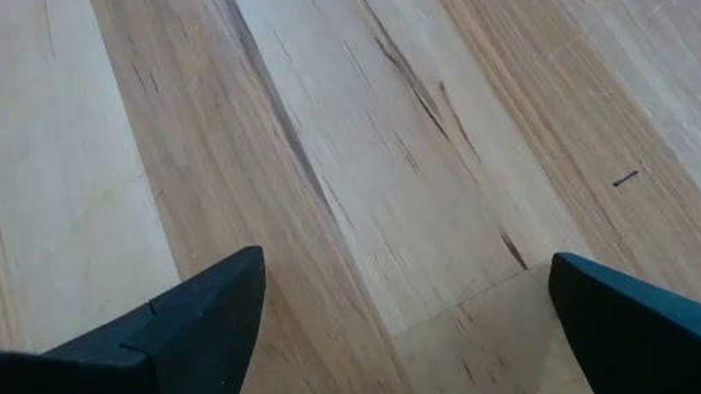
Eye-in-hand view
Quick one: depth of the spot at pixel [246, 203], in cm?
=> about 13.0 centimeters
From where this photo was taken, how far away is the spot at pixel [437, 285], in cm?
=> about 11.6 centimeters
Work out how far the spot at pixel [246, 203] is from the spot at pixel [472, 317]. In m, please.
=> about 0.069 meters
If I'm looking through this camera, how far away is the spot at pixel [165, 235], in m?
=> about 0.131 meters
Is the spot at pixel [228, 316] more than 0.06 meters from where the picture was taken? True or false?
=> true
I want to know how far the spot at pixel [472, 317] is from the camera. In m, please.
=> about 0.113 meters
